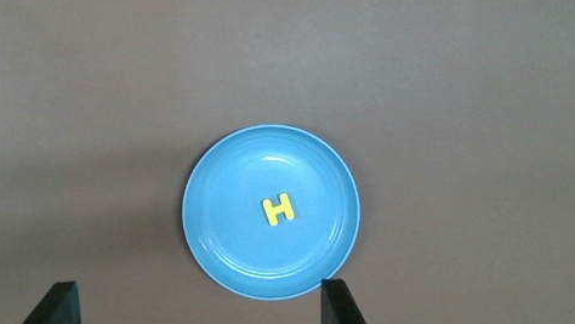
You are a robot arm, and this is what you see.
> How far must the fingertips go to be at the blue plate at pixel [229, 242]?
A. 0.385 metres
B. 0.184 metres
A
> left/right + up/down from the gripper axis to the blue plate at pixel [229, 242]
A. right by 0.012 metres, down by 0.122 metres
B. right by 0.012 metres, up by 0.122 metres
A
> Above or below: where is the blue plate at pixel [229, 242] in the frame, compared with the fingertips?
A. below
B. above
B
